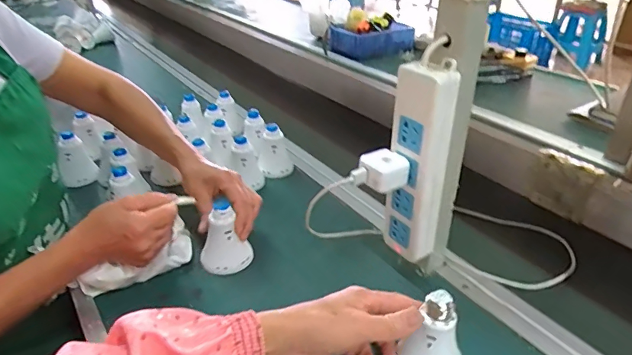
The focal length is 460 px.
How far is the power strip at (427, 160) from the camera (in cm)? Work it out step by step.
Edges: (431, 64), (407, 260)
Physical size: about 21.7 cm
Apparent size = sqrt((431 - 407)^2 + (260 - 64)^2) = 197 px
Distance = focal length * physical size / apparent size = 460 * 21.7 / 197 = 50.7 cm
